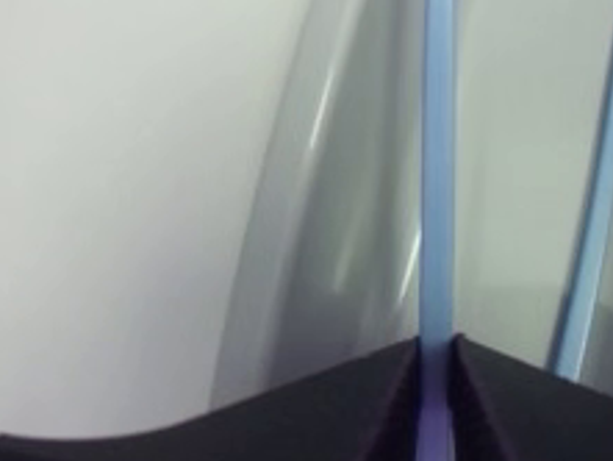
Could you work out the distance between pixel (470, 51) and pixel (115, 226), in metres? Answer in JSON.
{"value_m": 0.108}

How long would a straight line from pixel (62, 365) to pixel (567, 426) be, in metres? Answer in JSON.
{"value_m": 0.156}

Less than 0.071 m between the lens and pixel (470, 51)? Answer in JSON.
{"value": false}

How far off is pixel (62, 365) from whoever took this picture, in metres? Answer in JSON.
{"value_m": 0.176}

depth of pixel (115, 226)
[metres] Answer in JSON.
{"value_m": 0.176}

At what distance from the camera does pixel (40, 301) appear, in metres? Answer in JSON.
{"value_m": 0.182}

